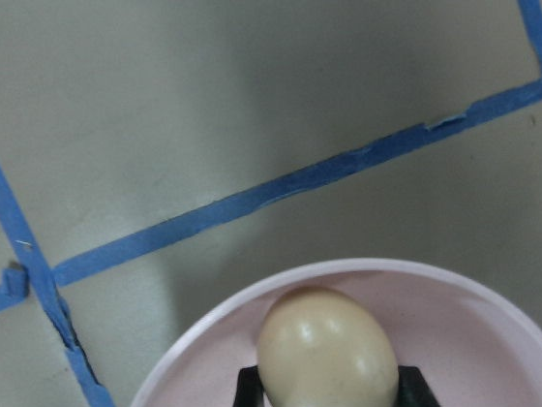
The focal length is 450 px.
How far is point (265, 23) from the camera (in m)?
0.18
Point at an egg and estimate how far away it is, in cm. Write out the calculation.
Position in the image: (328, 373)
Edges: (258, 370), (397, 370)
Apparent size = 397 - 258 = 139 px
Actual size: about 4.8 cm
Distance from the camera = focal length * actual size / apparent size = 450 * 4.8 / 139 = 15.5 cm
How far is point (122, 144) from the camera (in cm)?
18.3
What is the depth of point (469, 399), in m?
0.19
